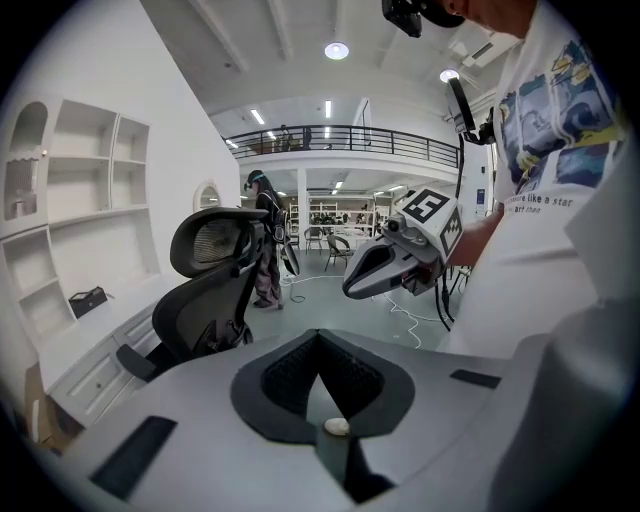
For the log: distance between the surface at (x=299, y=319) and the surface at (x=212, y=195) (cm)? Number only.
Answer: 188
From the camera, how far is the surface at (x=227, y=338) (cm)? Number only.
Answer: 50
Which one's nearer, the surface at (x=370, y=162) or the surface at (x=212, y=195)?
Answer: surface at (x=212, y=195)
